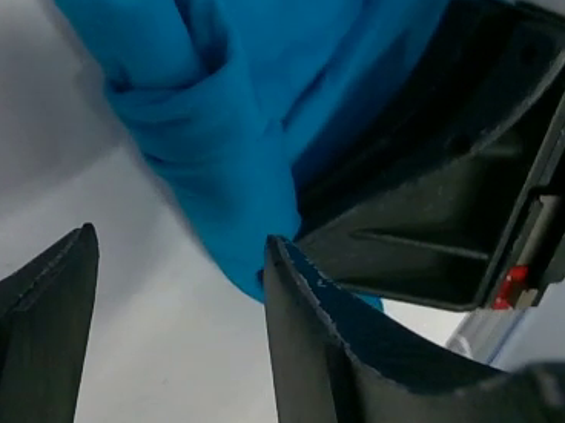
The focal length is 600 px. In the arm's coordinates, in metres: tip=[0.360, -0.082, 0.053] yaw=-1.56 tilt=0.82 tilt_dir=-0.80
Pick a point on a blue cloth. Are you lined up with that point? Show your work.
Blue cloth: at (317, 19)
Where the gripper would land if it went straight down: (94, 192)
Offset right in the image ≈ 0.084 m
Offset up in the image ≈ 0.047 m
Image right, in the arm's axes = (cos(yaw), sin(yaw)) = (cos(-1.56), sin(-1.56)) = (0.011, -1.000)
Image up, in the arm's axes = (-sin(yaw), cos(yaw)) = (1.000, 0.011)
Move = offset right × image right + offset up × image up = 0.084 × (0.011, -1.000) + 0.047 × (1.000, 0.011) = (0.048, -0.083) m
New position = tip + move = (0.360, -0.082) + (0.048, -0.083) = (0.408, -0.165) m
Distance to move = √(0.048² + (-0.083)²) = 0.096 m
Lined up (within 0.02 m)? 0.096 ≥ 0.02, so no
